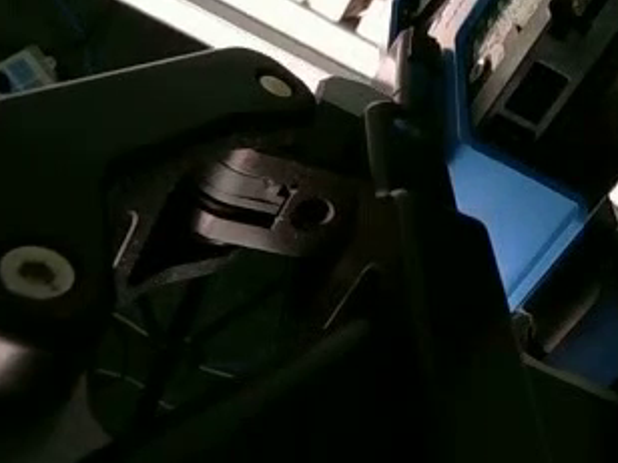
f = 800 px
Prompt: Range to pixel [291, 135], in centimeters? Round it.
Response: About 11 cm

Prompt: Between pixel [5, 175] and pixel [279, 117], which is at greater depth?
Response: Pixel [279, 117]

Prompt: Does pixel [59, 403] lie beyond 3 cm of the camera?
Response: Yep

